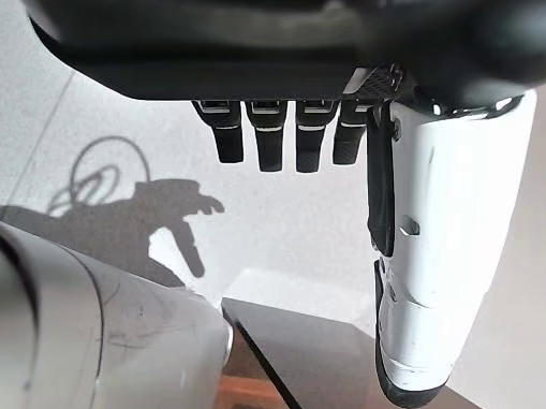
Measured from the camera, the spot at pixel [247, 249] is 63.7 centimetres away.
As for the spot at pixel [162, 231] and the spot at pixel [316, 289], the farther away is the spot at pixel [316, 289].
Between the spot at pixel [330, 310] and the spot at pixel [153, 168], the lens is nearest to the spot at pixel [153, 168].
